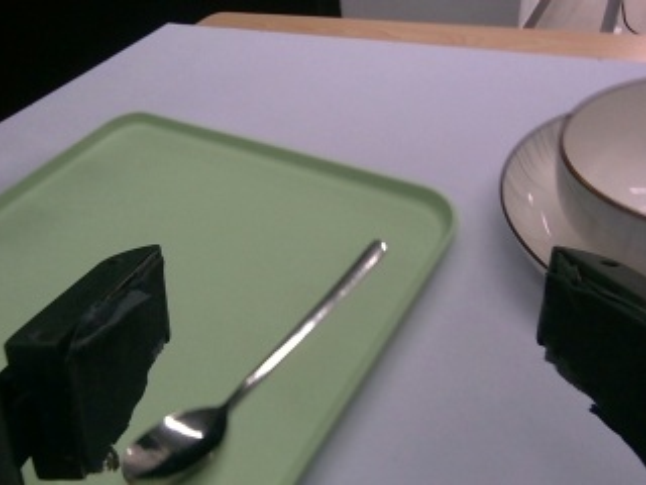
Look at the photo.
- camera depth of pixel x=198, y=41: 23.5 inches
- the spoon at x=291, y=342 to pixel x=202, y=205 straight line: 6.0 inches
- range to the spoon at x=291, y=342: 9.8 inches
